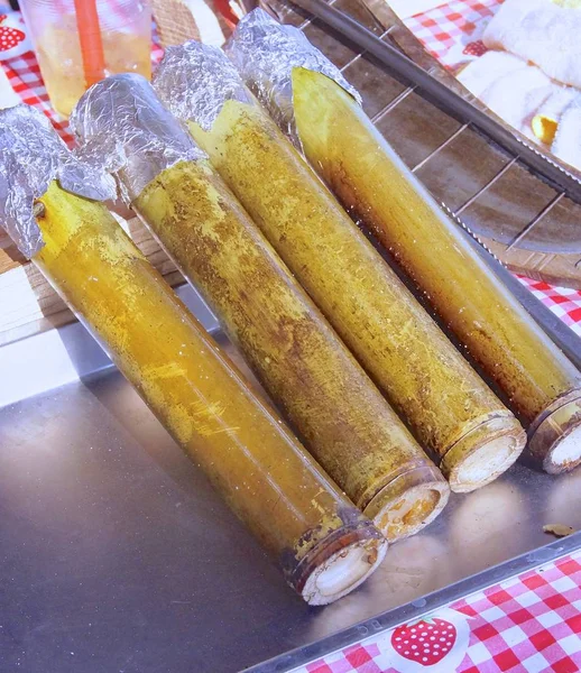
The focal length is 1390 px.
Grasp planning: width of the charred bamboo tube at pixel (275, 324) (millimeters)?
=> 52 millimeters.
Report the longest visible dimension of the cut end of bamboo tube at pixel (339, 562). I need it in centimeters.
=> 5.8 centimeters.
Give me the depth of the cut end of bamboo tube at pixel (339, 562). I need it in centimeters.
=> 79.5 centimeters.
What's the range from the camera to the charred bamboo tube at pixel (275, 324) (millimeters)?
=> 859 millimeters.
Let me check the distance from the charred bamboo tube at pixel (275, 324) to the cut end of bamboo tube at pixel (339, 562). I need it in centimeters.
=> 15.6 centimeters.
